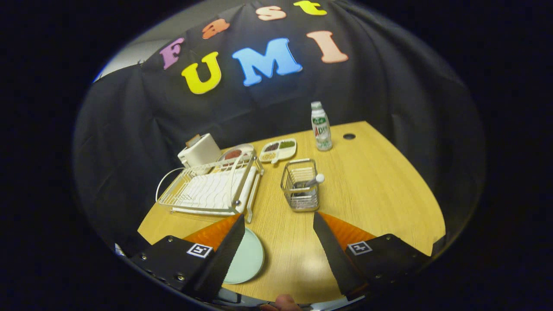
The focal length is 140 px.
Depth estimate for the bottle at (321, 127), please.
45.6 cm

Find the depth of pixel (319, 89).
65.8 cm

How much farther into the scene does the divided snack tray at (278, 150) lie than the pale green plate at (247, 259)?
38.1 cm

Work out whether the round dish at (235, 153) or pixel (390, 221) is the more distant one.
the round dish at (235, 153)

